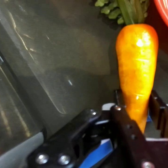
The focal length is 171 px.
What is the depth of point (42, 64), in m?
0.213
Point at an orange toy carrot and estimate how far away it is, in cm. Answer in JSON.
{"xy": [138, 56], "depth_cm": 14.9}
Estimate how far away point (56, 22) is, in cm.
20.5
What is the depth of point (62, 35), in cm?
20.5
